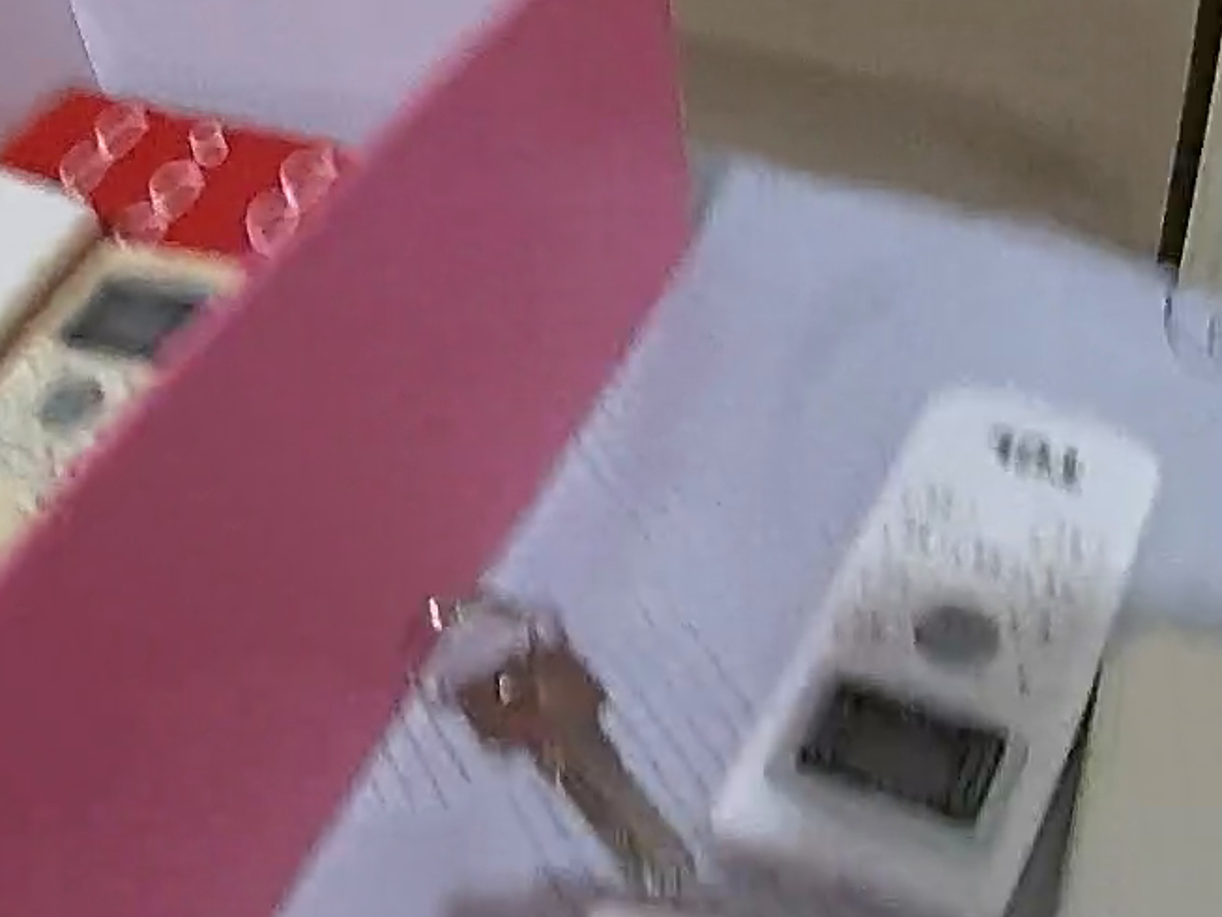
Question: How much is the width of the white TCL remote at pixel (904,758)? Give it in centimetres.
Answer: 5.3 cm.

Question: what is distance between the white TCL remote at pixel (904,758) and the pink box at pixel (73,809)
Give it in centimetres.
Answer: 13.9 cm.

